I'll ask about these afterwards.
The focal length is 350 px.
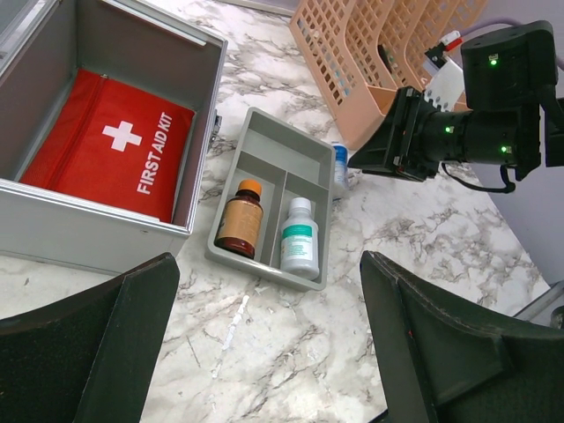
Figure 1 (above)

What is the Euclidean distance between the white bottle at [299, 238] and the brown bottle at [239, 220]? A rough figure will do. 3 inches
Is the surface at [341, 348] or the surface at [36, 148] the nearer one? the surface at [36, 148]
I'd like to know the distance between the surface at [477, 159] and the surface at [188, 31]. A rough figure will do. 13 inches
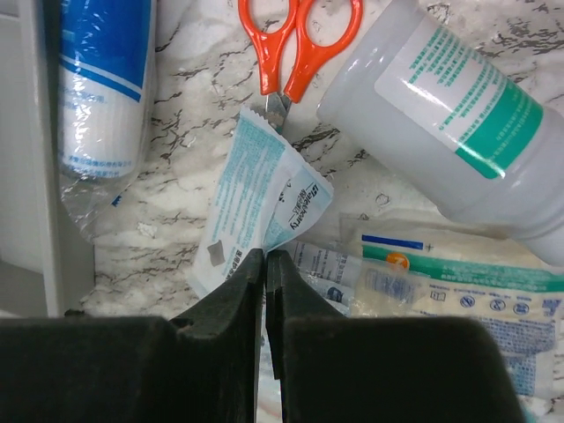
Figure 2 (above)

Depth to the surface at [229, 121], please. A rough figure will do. 6 inches
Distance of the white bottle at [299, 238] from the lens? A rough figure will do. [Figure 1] 16 inches
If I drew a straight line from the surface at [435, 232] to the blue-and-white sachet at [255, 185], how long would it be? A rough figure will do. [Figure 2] 3 inches
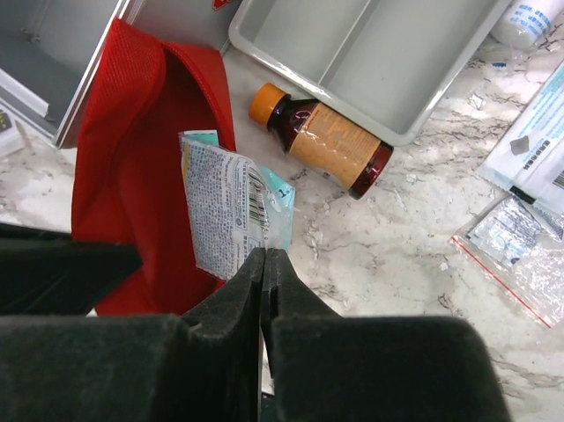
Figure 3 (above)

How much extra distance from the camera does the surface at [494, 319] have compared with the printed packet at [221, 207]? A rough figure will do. 4 inches
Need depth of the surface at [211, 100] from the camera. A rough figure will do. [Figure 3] 6 inches
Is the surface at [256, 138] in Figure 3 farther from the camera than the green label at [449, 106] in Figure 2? yes
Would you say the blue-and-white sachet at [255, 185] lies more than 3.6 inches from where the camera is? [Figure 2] yes
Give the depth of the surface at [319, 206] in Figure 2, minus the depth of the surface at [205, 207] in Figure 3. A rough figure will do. -2 inches
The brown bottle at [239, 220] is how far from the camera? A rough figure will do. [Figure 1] 14 inches
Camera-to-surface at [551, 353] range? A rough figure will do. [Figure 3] 10 inches
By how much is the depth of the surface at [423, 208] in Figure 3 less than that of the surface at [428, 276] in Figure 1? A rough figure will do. 11 inches
